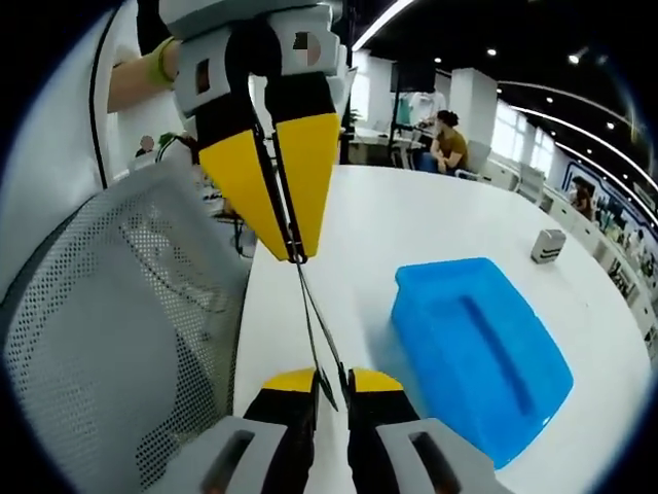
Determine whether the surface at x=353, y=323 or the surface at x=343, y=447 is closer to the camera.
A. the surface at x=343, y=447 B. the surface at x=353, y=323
A.
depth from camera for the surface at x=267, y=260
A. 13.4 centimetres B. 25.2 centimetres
B.
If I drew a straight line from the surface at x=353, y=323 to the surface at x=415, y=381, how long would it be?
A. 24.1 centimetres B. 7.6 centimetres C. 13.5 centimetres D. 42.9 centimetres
B.
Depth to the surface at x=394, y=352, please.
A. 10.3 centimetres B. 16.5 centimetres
B.
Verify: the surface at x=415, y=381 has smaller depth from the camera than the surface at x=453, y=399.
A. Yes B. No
B.
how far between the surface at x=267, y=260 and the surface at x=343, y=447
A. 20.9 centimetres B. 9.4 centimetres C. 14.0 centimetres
A.
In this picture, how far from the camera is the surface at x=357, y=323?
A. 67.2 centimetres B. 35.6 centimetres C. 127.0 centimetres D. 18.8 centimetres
D.
